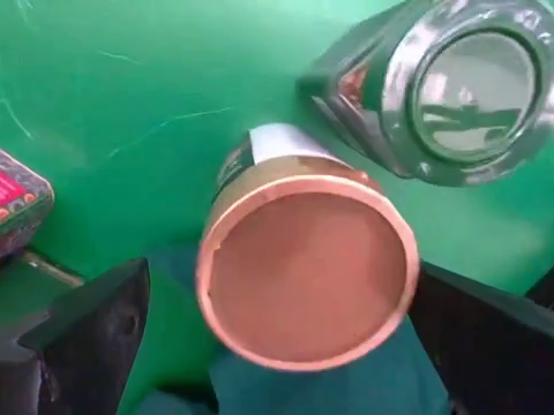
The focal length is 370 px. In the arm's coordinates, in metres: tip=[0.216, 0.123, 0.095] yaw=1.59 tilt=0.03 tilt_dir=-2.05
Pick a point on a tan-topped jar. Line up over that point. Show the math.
Tan-topped jar: at (306, 272)
Spot straight below the gripper: (281, 272)
Offset right in the image ≈ 0.006 m
Offset up in the image ≈ 0.004 m
Image right, in the arm's axes = (cos(yaw), sin(yaw)) = (cos(1.59), sin(1.59)) = (-0.019, 1.000)
Image up, in the arm's axes = (-sin(yaw), cos(yaw)) = (-1.000, -0.019)
Move = offset right * image right + offset up * image up = 0.006 * (-0.019, 1.000) + 0.004 * (-1.000, -0.019) = (-0.004, 0.006) m
Target = tip + move = (0.216, 0.123) + (-0.004, 0.006) = (0.212, 0.129) m
Distance to move = sqrt((-0.004)^2 + 0.006^2) = 0.007 m
Lined up before moving (within 0.02 m)? 0.007 < 0.02, so yes
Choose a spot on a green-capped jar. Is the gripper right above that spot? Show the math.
Green-capped jar: at (440, 84)
Spot straight below the gripper: (281, 272)
Offset right in the image ≈ 0.034 m
Offset up in the image ≈ 0.052 m
Image right, in the arm's axes = (cos(yaw), sin(yaw)) = (cos(1.59), sin(1.59)) = (-0.019, 1.000)
Image up, in the arm's axes = (-sin(yaw), cos(yaw)) = (-1.000, -0.019)
Move = offset right * image right + offset up * image up = 0.034 * (-0.019, 1.000) + 0.052 * (-1.000, -0.019) = (-0.053, 0.033) m
Target = tip + move = (0.216, 0.123) + (-0.053, 0.033) = (0.163, 0.156) m
Distance to move = sqrt((-0.053)^2 + 0.033^2) = 0.062 m
Lined up (within 0.02 m)? 0.062 >= 0.02, so no
